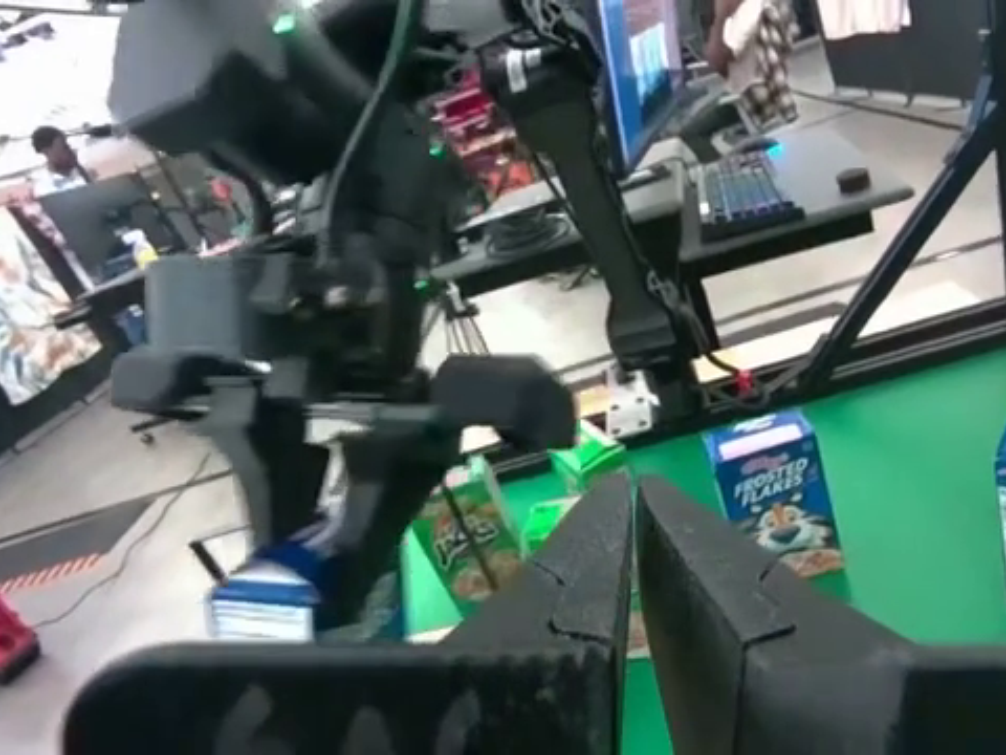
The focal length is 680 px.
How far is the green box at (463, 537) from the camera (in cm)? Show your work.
True span ≈ 7.3 cm
Edge pixels: (430, 557), (503, 516)
Span in the image = √((503 − 430)² + (557 − 516)²) = 84 px
Depth = focal length × true span / span in the image = 680 × 7.3 / 84 = 59.1 cm
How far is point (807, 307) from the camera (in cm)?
284.3
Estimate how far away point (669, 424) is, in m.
0.731
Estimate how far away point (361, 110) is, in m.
0.258
